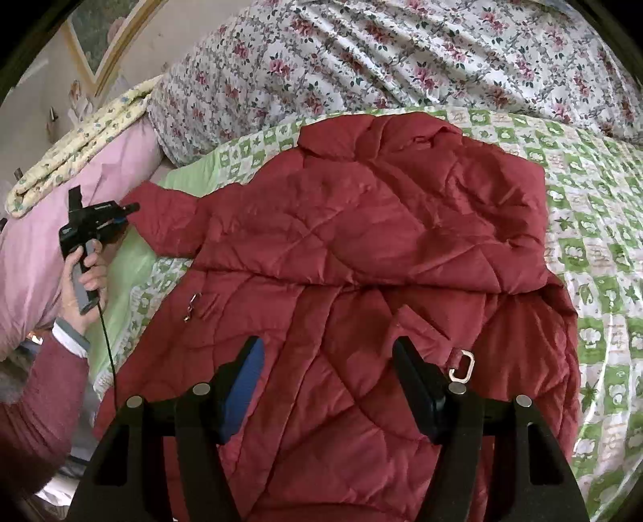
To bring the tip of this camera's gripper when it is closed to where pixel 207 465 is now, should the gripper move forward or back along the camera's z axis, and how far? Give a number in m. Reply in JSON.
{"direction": "back", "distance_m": 0.087}

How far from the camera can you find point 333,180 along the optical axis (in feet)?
0.865

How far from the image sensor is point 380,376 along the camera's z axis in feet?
0.536

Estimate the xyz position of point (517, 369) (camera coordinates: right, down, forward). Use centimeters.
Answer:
(12.4, 6.1, 11.7)

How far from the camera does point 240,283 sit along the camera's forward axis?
0.897 feet

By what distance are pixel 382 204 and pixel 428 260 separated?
0.270ft

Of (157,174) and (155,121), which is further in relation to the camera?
(157,174)

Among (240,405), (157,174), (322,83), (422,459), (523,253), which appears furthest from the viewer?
(157,174)

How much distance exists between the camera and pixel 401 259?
0.626 feet

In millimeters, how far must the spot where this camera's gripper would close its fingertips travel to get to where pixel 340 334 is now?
71

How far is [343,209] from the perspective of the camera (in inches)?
9.59

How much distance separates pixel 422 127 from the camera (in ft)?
0.900

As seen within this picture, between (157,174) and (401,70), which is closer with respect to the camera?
(401,70)

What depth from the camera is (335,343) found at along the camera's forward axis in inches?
7.70

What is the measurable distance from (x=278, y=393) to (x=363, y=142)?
1.078 ft

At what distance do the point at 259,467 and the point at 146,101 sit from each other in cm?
95.1

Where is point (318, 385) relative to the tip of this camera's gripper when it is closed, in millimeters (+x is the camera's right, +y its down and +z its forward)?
(-7, 49, 49)

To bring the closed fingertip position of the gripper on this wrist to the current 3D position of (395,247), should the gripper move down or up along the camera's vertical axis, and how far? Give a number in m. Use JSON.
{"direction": "up", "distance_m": 0.060}

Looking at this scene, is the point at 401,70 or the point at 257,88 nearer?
the point at 401,70

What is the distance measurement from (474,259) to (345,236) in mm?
116

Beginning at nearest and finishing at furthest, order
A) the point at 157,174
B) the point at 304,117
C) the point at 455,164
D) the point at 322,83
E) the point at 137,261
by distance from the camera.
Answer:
1. the point at 455,164
2. the point at 322,83
3. the point at 304,117
4. the point at 137,261
5. the point at 157,174

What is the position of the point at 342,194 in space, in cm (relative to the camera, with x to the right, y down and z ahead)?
(1.7, -8.6, 25.1)

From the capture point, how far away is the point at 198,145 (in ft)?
1.956

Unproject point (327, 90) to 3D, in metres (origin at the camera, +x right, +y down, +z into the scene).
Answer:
(0.003, -0.367, 0.394)

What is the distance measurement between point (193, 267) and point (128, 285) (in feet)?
1.011

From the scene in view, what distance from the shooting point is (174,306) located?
0.991ft

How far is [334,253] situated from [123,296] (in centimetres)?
53.7
